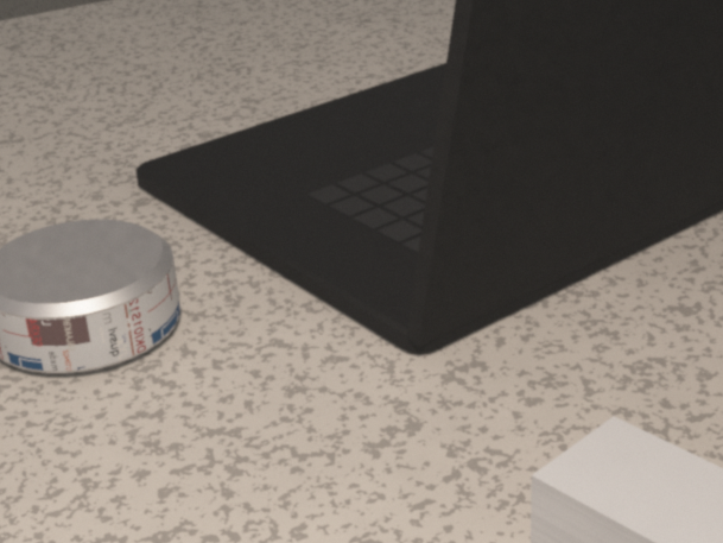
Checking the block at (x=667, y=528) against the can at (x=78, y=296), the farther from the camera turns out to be the can.
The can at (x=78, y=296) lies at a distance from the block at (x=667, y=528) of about 26 centimeters.
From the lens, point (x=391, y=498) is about 44 centimeters away.
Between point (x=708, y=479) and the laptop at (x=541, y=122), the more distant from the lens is the laptop at (x=541, y=122).
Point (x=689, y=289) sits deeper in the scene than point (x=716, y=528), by 18 centimeters.
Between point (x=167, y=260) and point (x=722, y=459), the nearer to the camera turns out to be point (x=722, y=459).
